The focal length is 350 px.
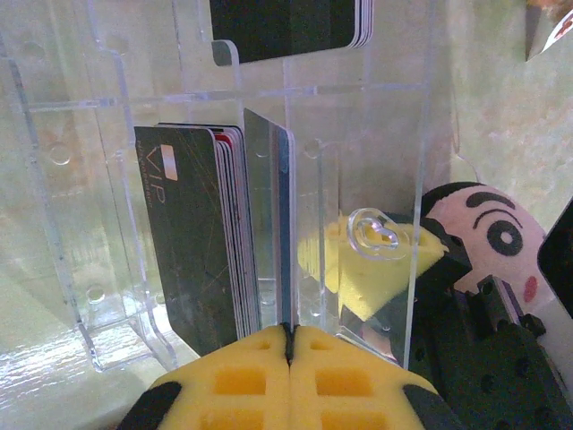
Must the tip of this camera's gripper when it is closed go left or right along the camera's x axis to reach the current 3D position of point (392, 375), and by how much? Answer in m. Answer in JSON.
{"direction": "right", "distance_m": 0.019}

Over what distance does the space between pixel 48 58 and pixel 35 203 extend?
0.055 metres

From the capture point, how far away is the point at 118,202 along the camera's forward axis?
153 mm

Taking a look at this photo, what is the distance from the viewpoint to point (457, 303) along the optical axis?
16.4cm

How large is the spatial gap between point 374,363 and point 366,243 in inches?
3.30

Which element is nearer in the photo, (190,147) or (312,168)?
(190,147)

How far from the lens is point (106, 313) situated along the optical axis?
0.529 ft

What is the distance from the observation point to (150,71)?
5.77 inches

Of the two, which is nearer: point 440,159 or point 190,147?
point 190,147

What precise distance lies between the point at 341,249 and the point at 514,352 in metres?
0.073

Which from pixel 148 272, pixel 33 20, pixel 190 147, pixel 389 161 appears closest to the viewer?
pixel 190 147

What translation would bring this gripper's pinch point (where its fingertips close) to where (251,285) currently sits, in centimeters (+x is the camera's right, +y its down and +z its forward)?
(-1.1, -1.0, 0.3)

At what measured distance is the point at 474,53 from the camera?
258 mm

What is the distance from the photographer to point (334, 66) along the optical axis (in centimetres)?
19.5

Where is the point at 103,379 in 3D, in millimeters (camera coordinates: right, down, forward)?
(-88, 79, 168)

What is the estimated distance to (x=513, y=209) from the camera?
7.89 inches

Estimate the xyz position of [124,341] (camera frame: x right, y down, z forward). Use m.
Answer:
(-0.078, 0.062, 0.169)

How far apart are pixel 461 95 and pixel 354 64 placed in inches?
4.31

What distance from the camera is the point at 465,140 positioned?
0.915ft

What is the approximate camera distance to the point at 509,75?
29.0 centimetres

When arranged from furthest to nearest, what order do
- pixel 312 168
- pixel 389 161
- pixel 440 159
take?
pixel 440 159, pixel 389 161, pixel 312 168

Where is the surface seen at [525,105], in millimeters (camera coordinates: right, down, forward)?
(216, -99, 315)

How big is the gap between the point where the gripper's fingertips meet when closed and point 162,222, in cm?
5.5

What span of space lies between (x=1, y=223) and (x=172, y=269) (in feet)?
0.234

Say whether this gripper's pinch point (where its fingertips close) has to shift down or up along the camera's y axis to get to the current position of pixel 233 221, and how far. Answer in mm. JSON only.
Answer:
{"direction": "up", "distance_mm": 28}

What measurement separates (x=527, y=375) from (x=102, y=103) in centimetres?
18.3
